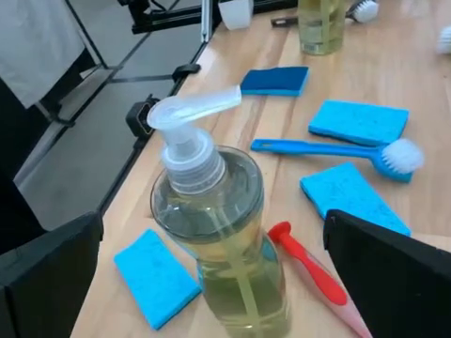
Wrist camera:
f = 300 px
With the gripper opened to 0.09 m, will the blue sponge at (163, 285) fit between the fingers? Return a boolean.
True
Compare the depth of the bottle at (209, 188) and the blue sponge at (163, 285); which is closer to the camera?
The bottle is nearer.
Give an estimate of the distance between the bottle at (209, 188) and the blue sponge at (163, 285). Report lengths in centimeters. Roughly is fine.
About 22 cm.
